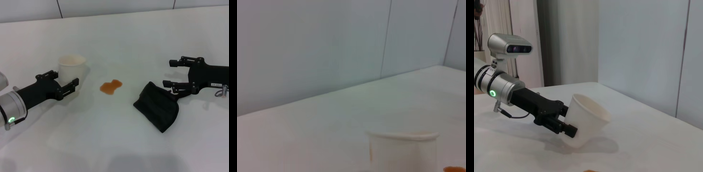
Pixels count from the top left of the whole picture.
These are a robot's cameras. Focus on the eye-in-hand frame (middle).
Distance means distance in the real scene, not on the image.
The spot at pixel (320, 86) lies at a distance from the spot at pixel (352, 163) of about 23.4cm.
Relative to the camera, the spot at pixel (330, 8) sits at a depth of 43.1cm.
From where the picture was taken, the spot at pixel (352, 163) is about 27.6cm away.
Comparing the spot at pixel (320, 106) and the spot at pixel (243, 79), the more distant object is the spot at pixel (320, 106).
The camera's distance to the spot at pixel (311, 98) comes out to 44.9cm.
From where the picture was taken, the spot at pixel (320, 86) is about 47.7cm away.
Going straight from the spot at pixel (330, 8) to the spot at pixel (311, 98) covers 18.4cm.
The estimated depth of the spot at pixel (439, 70) from the camera is 77.3cm.
